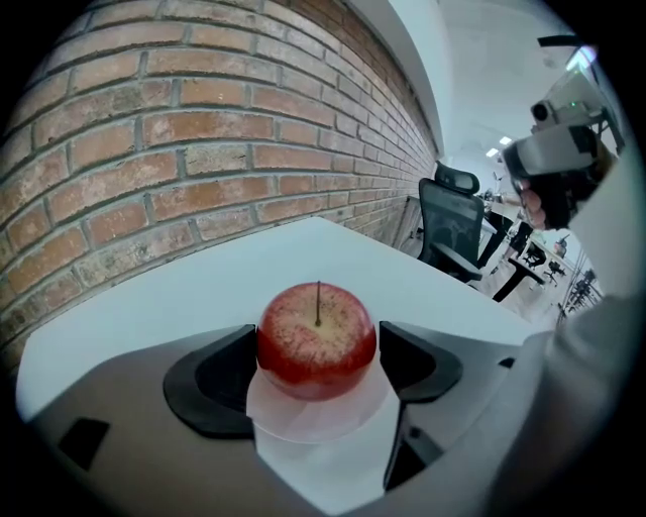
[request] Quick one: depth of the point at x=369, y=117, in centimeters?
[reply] 41.5
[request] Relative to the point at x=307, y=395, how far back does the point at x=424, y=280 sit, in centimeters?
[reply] 15.6
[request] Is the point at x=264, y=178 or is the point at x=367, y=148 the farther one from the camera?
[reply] point at x=367, y=148
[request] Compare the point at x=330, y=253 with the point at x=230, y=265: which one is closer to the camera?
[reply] point at x=230, y=265
